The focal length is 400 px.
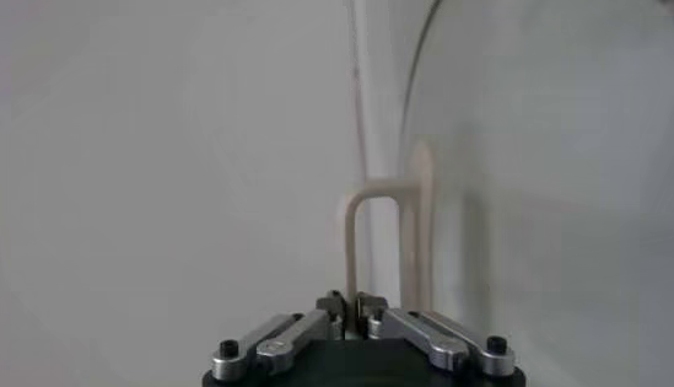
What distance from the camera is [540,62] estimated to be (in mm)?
154

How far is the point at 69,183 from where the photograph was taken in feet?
1.746

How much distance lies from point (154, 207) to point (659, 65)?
1.826ft

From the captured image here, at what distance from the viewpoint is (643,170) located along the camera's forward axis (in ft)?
0.373

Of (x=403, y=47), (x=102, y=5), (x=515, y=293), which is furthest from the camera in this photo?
(x=102, y=5)

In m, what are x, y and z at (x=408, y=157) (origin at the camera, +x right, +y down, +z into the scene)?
(0.059, -0.029, 0.336)

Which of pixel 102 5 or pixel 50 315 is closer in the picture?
pixel 102 5

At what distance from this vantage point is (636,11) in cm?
11.2

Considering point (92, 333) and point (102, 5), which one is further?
point (92, 333)

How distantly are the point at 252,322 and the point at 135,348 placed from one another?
6.87 inches

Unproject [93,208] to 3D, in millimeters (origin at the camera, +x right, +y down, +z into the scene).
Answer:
(-332, 20, 540)

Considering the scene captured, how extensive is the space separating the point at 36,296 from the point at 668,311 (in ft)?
2.254

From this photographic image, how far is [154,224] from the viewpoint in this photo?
1.807ft

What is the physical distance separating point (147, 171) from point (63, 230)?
5.68 inches

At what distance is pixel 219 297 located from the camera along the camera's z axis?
57.4 centimetres

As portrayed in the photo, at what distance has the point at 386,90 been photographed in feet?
1.311

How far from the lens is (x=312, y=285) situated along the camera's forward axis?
1.919 ft
